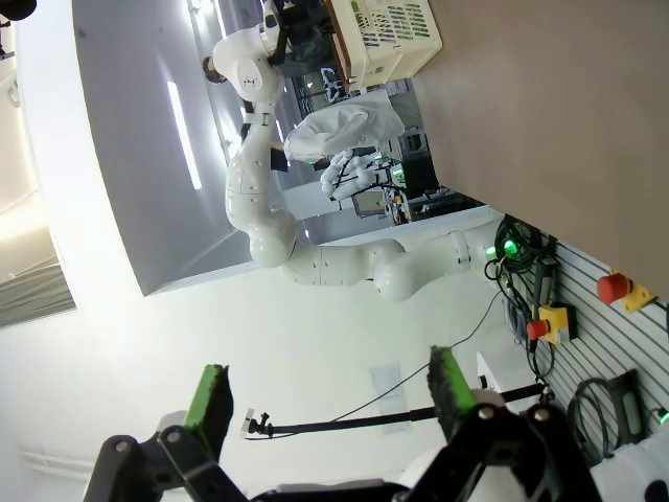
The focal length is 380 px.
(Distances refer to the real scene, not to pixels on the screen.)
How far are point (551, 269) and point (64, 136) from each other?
2426 millimetres

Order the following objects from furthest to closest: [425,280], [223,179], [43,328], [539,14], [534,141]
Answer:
[223,179], [43,328], [425,280], [534,141], [539,14]

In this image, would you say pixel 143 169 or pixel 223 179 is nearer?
pixel 143 169

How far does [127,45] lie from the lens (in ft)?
6.947

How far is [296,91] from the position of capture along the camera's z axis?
18.767ft

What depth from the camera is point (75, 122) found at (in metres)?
1.721

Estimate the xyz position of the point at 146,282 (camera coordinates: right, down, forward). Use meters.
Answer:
(-1.141, 0.151, 2.082)

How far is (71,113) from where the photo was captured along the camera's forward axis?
1704 mm

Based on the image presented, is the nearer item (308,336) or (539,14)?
(539,14)

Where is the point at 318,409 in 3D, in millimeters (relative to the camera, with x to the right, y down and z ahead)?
(-104, 938, 2201)

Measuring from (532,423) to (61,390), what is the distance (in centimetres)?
331.7

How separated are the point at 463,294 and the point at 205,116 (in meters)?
2.837

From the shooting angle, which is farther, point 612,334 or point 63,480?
point 63,480

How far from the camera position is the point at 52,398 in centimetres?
234.7

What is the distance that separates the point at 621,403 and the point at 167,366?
231.7 centimetres

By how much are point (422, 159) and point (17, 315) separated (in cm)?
357.2

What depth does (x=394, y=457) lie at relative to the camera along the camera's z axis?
2.191m

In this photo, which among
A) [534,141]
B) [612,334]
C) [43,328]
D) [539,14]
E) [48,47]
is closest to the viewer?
[539,14]

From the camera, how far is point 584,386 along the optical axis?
2.040 ft

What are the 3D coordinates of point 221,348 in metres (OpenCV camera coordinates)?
(-0.665, 0.529, 2.080)

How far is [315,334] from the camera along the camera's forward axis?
6.665 ft

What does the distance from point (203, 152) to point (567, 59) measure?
3270mm

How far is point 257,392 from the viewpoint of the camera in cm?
216.8
